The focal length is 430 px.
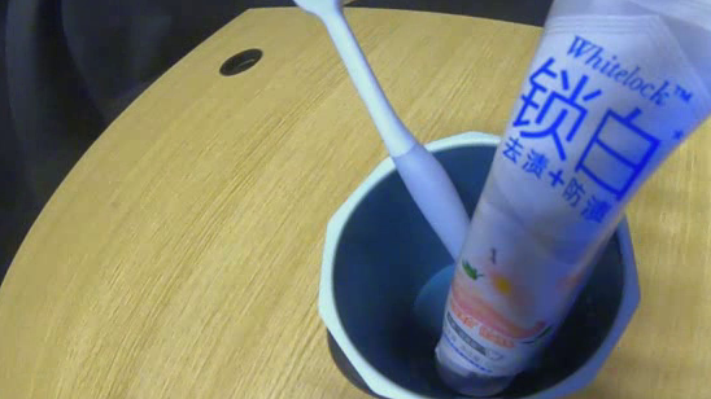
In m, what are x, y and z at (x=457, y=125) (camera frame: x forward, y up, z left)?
(0.293, 0.062, -0.072)

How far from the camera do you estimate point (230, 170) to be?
1.080ft

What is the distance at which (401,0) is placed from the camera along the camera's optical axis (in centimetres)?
42.8

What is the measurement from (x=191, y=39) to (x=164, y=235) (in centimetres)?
43.4

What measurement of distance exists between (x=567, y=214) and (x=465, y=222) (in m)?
0.05

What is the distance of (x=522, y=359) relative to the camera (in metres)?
0.09

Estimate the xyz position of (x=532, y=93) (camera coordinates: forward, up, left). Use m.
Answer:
(0.060, 0.020, -0.027)

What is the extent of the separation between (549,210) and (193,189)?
31.4 cm

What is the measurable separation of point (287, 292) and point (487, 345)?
16.8 cm

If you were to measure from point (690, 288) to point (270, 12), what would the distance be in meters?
0.59

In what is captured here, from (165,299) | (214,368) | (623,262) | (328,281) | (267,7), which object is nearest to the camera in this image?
(623,262)

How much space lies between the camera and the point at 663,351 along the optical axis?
6.00 inches

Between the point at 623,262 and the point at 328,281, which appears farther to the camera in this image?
the point at 328,281

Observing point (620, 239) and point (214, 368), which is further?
point (214, 368)

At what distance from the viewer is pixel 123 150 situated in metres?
0.41

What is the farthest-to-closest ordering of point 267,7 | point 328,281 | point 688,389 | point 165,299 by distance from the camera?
point 267,7 → point 165,299 → point 688,389 → point 328,281

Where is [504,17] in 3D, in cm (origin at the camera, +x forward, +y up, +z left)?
(37.4, 21.7, -13.9)

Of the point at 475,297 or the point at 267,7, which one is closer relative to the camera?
the point at 475,297

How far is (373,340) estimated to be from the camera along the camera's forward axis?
0.369 feet

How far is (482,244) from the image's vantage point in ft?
0.27

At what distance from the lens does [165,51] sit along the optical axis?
586 millimetres

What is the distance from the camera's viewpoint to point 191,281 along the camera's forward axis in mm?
271

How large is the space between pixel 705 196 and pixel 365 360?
244 mm
